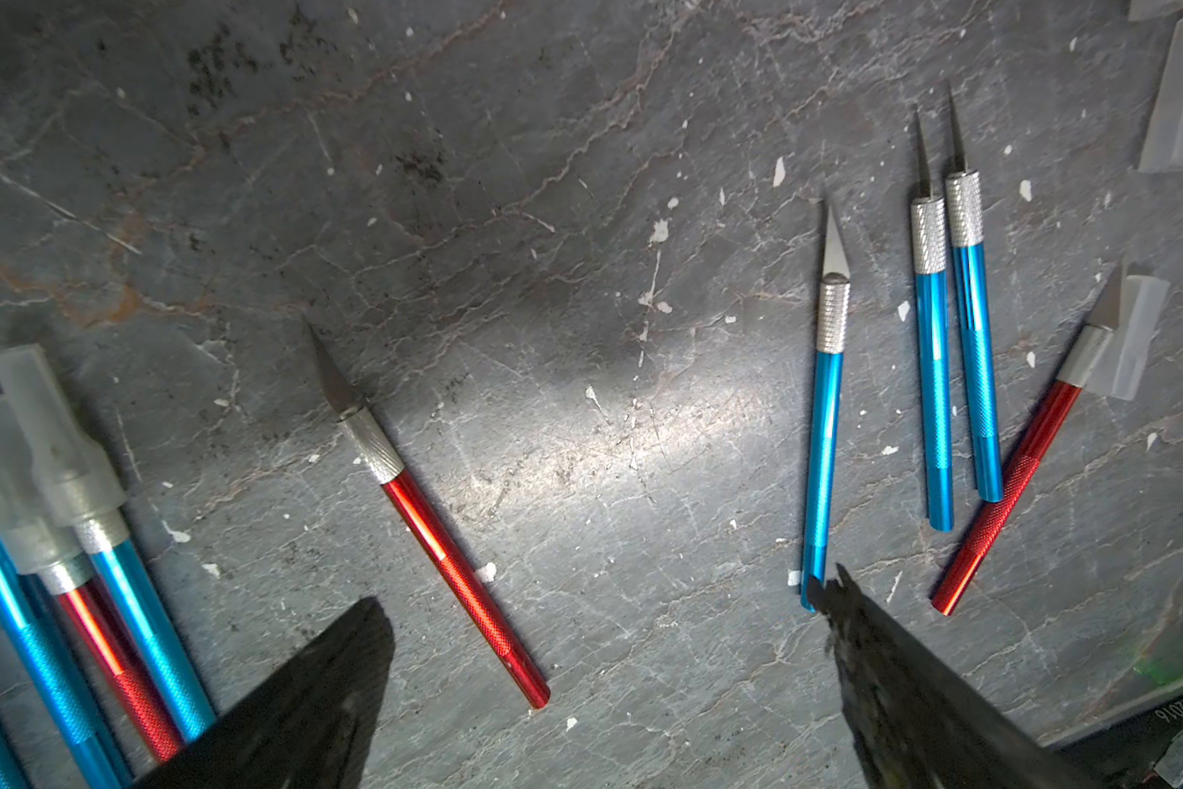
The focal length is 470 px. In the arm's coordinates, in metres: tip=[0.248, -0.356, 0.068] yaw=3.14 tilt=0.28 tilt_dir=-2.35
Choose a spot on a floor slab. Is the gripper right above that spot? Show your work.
Floor slab: at (641, 428)
Spot straight below the gripper: (578, 490)
Error right in the image ≈ 0.020 m
Error up in the image ≈ 0.018 m
Image right, in the arm's axes = (cos(yaw), sin(yaw)) = (cos(3.14), sin(3.14)) = (-1.000, 0.002)
Image up, in the arm's axes = (-sin(yaw), cos(yaw)) = (-0.002, -1.000)
Move = error right × image right + error up × image up = 0.020 × (-1.000, 0.002) + 0.018 × (-0.002, -1.000) = (-0.020, -0.018) m
Target = tip + move = (0.248, -0.356) + (-0.020, -0.018) = (0.228, -0.374) m
Distance to move = √((-0.020)² + (-0.018)²) = 0.027 m
Lined up (within 0.02 m)? 0.027 ≥ 0.02, so no
